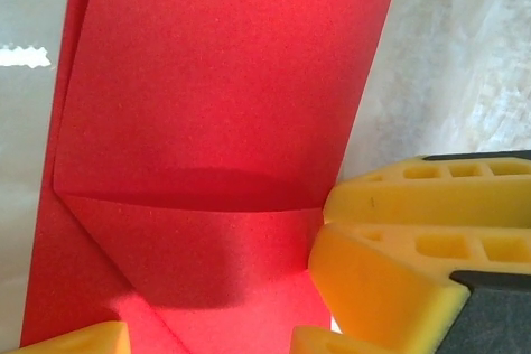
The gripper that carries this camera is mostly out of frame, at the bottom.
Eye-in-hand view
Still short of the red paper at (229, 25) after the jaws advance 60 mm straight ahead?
No
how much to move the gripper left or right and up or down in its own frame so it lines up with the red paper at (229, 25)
Right 3 mm / up 61 mm
